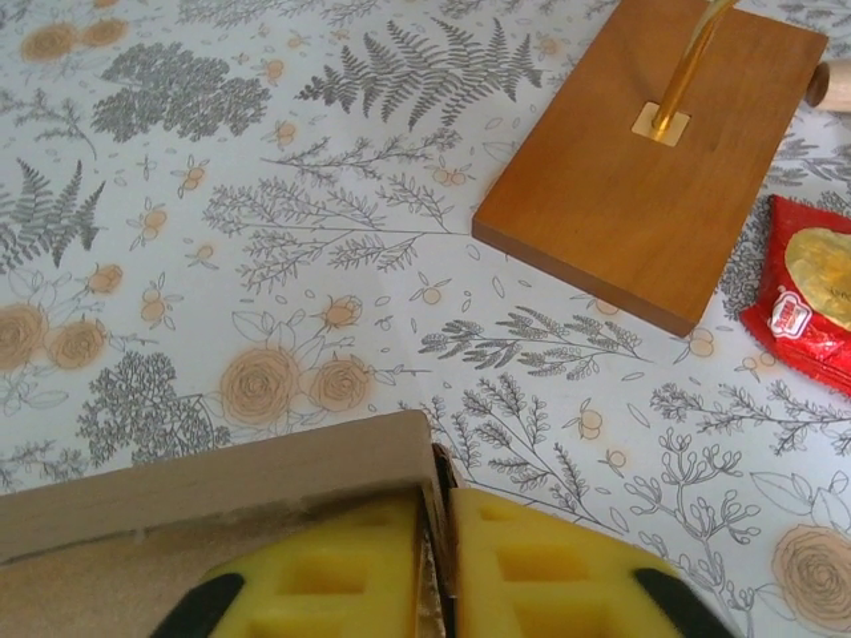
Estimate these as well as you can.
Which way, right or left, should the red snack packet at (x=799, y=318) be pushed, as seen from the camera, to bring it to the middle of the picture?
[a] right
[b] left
b
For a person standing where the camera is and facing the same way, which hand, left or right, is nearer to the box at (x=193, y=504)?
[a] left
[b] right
a
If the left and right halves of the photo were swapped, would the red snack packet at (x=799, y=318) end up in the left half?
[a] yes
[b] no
a
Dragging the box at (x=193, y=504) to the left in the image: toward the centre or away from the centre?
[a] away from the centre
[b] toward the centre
a
